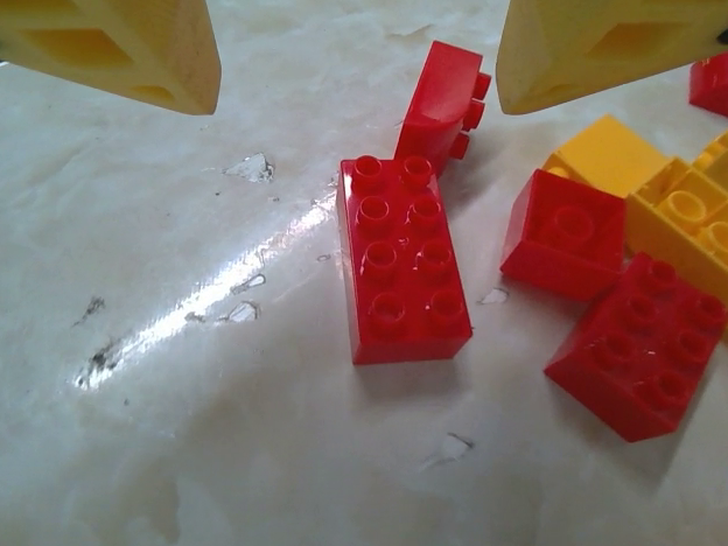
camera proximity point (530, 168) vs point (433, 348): Point (433, 348).
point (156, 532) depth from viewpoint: 111 millimetres.
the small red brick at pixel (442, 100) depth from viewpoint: 150 millimetres.
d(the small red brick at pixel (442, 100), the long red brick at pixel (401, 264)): 59 millimetres.
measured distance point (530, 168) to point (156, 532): 175 millimetres.
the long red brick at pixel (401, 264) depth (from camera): 133 millimetres.
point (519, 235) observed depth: 144 millimetres.
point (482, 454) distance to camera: 130 millimetres.
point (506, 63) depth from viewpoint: 88 millimetres.
